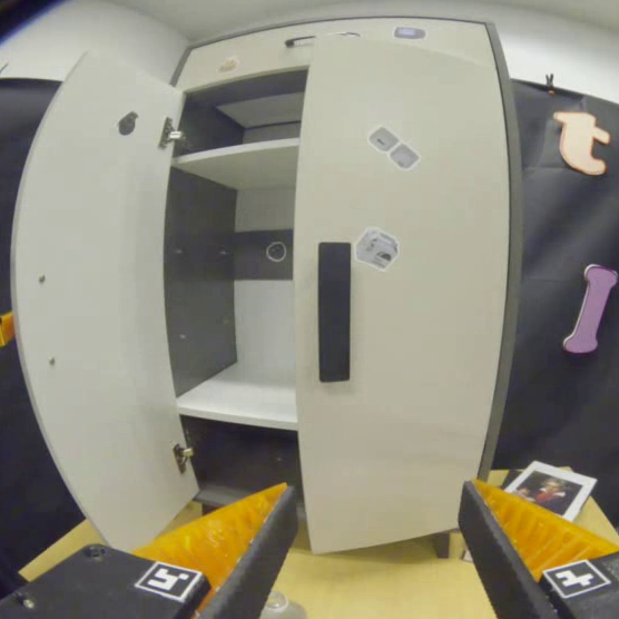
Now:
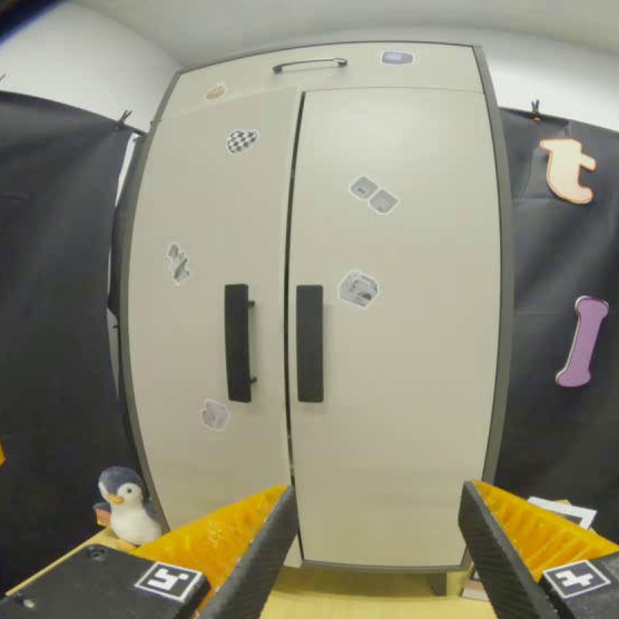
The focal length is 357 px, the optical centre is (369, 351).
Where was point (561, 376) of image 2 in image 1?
[568, 342]
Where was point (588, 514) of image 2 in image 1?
[589, 482]
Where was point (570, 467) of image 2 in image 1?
[574, 433]
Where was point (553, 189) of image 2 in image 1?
[566, 160]
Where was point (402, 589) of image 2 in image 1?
[406, 550]
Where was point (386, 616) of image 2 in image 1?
[392, 573]
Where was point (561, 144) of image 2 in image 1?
[575, 117]
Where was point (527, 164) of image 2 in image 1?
[540, 134]
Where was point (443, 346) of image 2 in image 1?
[453, 306]
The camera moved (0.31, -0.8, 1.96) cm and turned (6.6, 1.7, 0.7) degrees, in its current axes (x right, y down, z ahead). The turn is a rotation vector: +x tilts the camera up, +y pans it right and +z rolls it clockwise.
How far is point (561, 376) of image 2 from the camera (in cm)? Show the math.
In image 1: (568, 342)
Lens distortion: too large to triangulate
Depth by eye ≈ 91.9 cm
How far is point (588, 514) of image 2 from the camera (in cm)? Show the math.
In image 1: (589, 482)
Lens distortion: too large to triangulate
Depth by eye ≈ 56.1 cm
